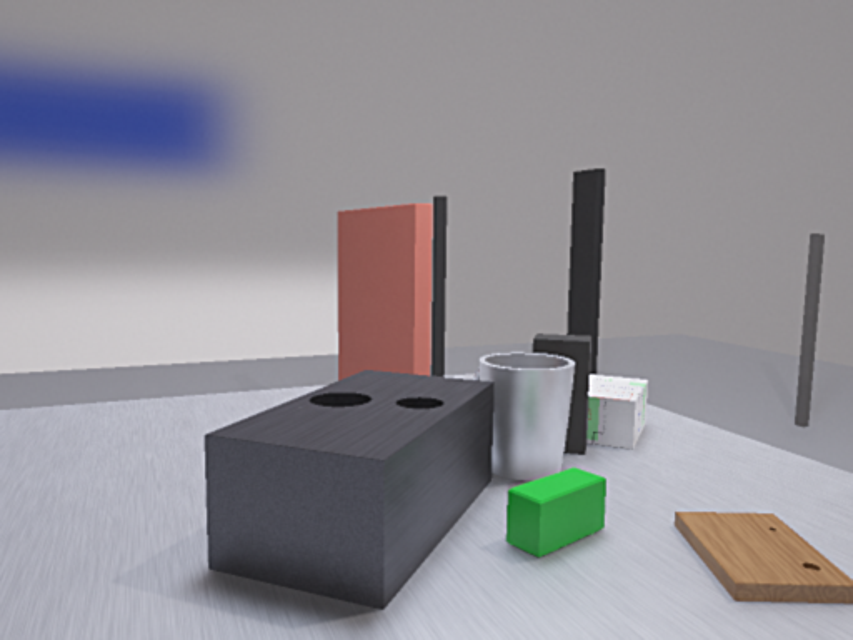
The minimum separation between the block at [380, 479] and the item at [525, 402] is 0.005 m.
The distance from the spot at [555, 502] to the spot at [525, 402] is 0.121 m.
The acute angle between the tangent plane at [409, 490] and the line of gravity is 0°.
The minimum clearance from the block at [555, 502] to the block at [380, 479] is 0.039 m.
